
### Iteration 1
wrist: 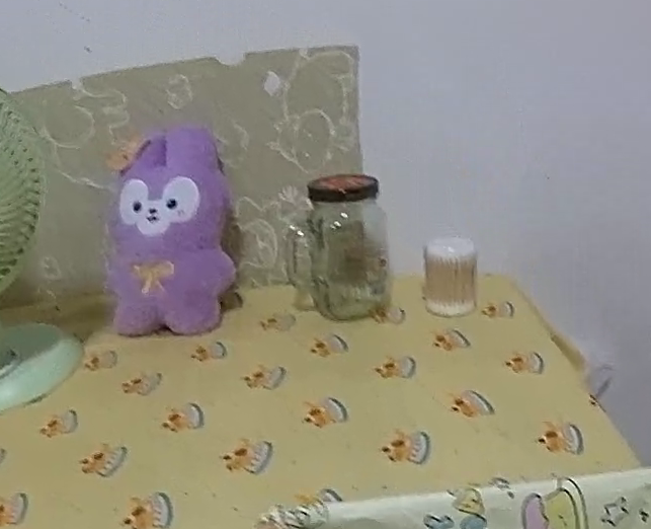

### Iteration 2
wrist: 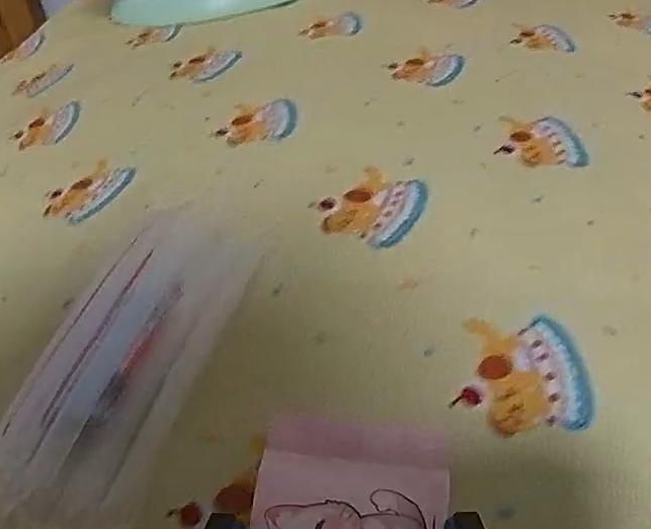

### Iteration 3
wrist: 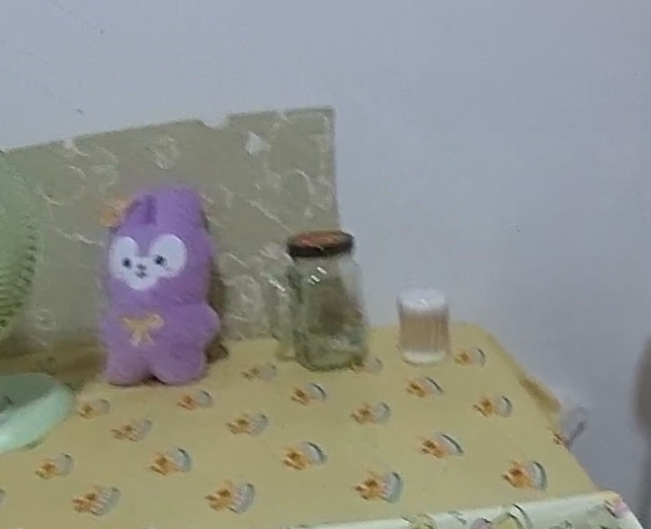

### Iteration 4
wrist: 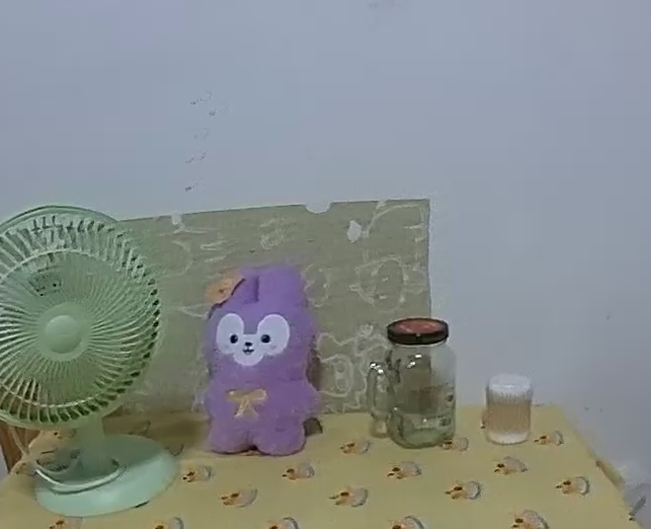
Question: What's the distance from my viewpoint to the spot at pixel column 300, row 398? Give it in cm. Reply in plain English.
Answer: Depth: 70.9 cm.

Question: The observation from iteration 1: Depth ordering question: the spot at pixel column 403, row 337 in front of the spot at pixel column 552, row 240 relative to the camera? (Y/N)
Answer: Y

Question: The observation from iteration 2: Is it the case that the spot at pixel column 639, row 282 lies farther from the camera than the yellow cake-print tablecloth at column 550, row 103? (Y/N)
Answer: N

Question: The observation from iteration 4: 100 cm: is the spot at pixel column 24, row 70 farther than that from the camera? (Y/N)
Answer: N

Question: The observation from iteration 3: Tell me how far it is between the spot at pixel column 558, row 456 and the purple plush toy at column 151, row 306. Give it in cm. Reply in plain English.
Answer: I'd say 43.3 cm.

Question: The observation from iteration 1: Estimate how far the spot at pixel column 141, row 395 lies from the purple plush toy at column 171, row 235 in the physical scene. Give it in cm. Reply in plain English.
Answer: My estimate is 17.1 cm.

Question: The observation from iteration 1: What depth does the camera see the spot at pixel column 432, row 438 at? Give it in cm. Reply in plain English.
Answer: It's about 44.1 cm away.

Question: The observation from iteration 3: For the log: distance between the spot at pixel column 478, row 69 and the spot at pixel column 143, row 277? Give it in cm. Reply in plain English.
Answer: approx 45.5 cm

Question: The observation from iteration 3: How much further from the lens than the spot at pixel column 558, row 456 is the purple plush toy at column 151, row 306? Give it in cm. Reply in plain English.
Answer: Roughly 18.0 cm farther from the camera.

